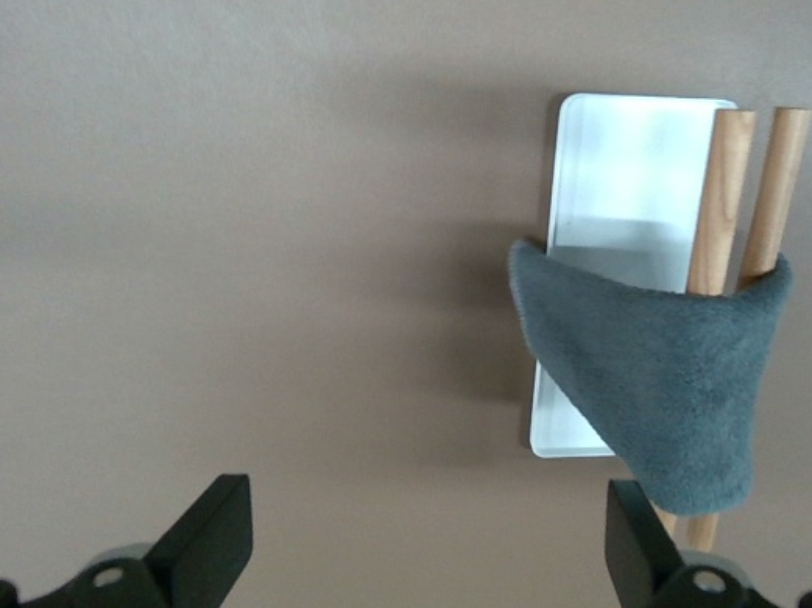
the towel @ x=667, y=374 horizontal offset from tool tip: 10 centimeters to the right
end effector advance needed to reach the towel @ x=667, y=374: 10 centimeters
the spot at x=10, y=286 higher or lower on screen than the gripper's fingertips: higher
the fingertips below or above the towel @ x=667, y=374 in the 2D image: below
